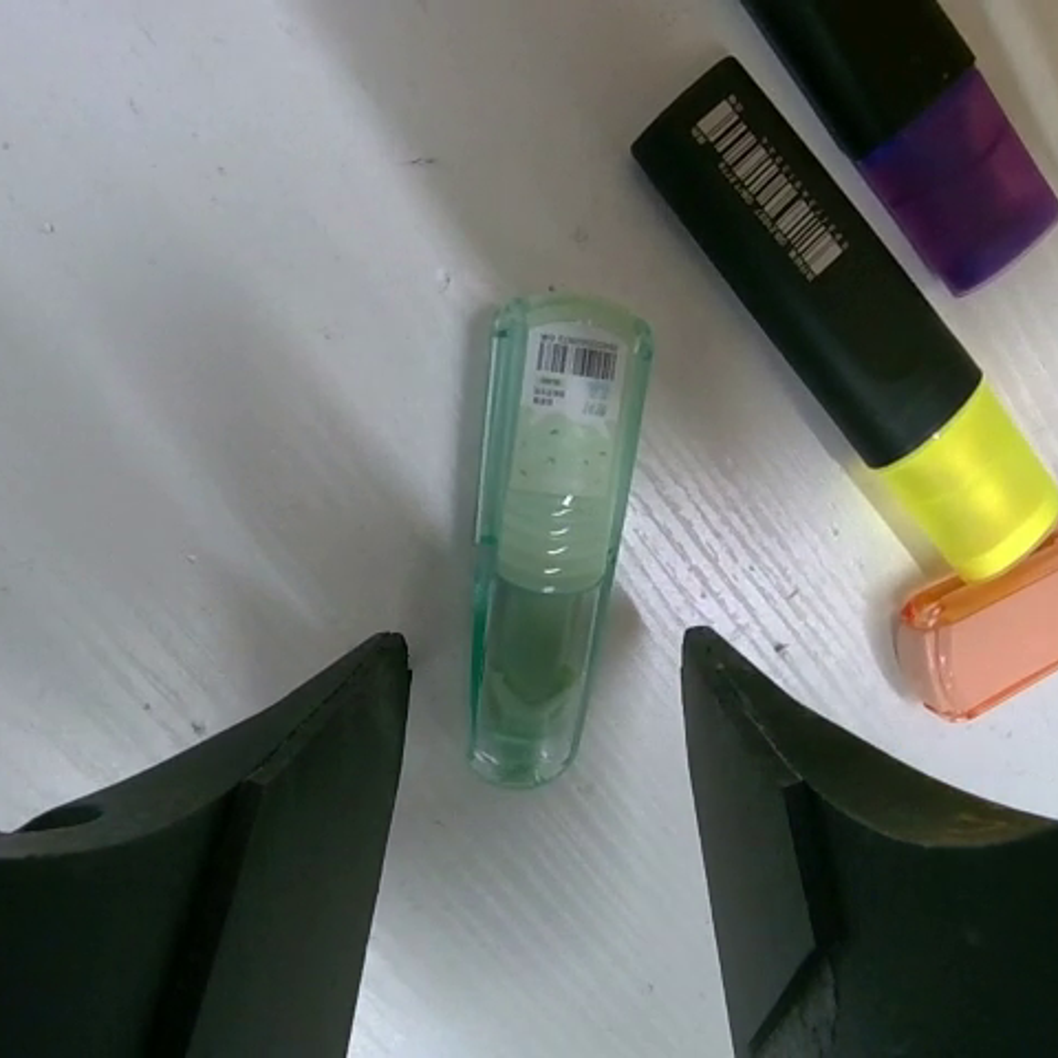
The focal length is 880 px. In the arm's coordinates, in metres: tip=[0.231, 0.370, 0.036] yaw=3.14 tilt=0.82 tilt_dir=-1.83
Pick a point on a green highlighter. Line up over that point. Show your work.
Green highlighter: pixel (567, 384)
Going straight down, the gripper lands at: (544, 647)
Gap right in the image ≈ 0.004 m
Gap up in the image ≈ 0.044 m
Image right, in the arm's axes = (cos(yaw), sin(yaw)) = (cos(3.14), sin(3.14)) = (-1.000, 0.002)
Image up, in the arm's axes = (-sin(yaw), cos(yaw)) = (-0.002, -1.000)
Move = gap right × image right + gap up × image up = 0.004 × (-1.000, 0.002) + 0.044 × (-0.002, -1.000) = (-0.004, -0.044) m
New position = tip + move = (0.231, 0.370) + (-0.004, -0.044) = (0.227, 0.326) m
Length of the move = √((-0.004)² + (-0.044)²) = 0.044 m
Lined up to begin with (within 0.02 m)? 0.044 ≥ 0.02, so no
